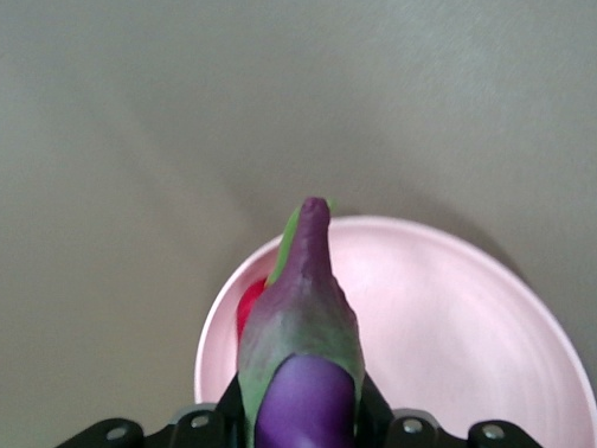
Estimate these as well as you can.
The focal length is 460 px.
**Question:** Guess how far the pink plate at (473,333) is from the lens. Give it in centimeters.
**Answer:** 21.2 cm.

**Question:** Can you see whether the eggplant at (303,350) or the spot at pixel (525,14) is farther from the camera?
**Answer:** The spot at pixel (525,14).

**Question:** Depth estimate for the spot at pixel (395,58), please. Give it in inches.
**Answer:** 8.7 in.

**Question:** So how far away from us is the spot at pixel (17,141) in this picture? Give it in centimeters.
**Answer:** 33.3 cm.

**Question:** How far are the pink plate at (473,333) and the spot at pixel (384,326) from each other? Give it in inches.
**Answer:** 1.7 in.

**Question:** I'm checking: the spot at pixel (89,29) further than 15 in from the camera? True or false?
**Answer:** False.

